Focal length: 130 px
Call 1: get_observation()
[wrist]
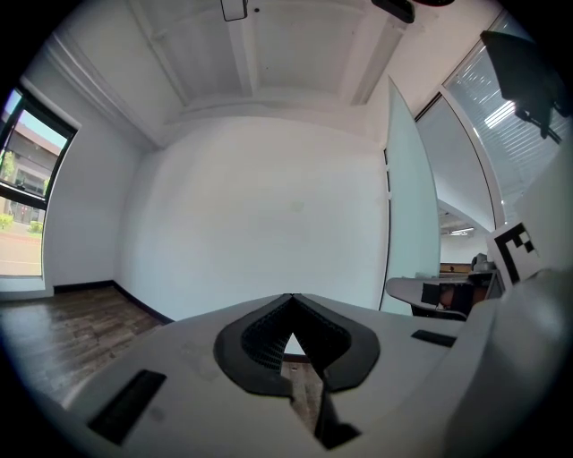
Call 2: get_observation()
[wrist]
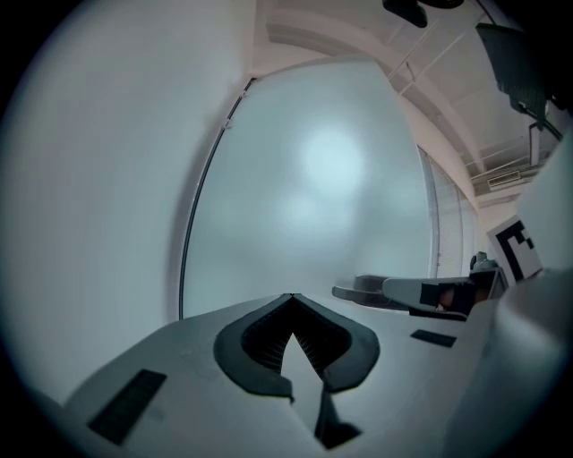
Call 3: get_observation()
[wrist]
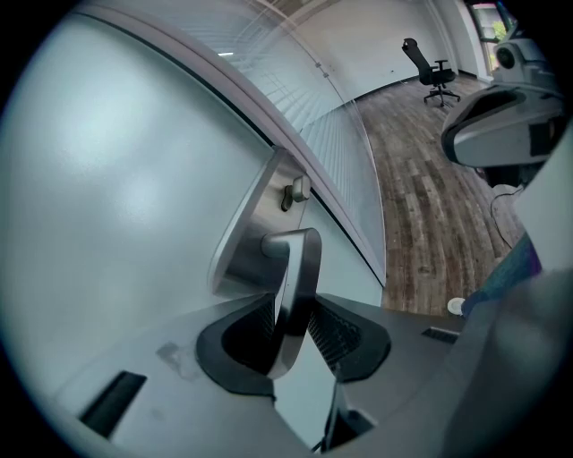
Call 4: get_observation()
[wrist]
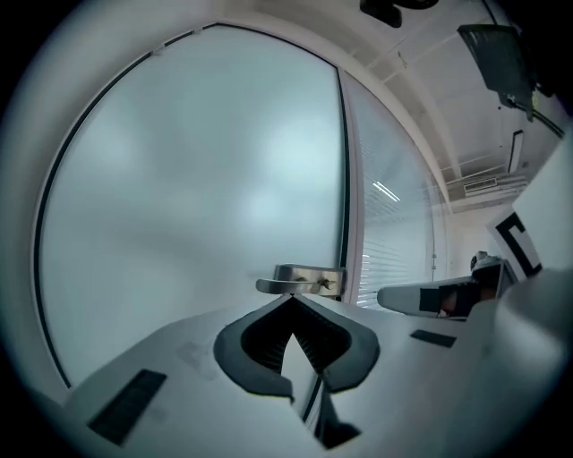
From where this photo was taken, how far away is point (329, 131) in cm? approx. 39.7 cm
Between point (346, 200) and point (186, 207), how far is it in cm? approx. 39.8 cm
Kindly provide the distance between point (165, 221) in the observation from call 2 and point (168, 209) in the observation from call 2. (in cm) approx. 5.1 cm
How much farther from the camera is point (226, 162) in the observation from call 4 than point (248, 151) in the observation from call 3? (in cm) 10.2 cm
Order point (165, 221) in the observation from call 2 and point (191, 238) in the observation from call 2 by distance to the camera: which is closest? point (165, 221) in the observation from call 2
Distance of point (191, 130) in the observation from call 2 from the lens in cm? approx. 44.5 cm
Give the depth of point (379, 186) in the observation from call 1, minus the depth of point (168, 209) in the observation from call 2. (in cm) 75.8 cm
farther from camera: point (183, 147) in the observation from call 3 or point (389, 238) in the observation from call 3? point (389, 238) in the observation from call 3
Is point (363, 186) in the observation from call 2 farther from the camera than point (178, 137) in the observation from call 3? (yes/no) yes
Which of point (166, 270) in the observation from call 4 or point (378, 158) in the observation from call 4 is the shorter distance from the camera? point (166, 270) in the observation from call 4
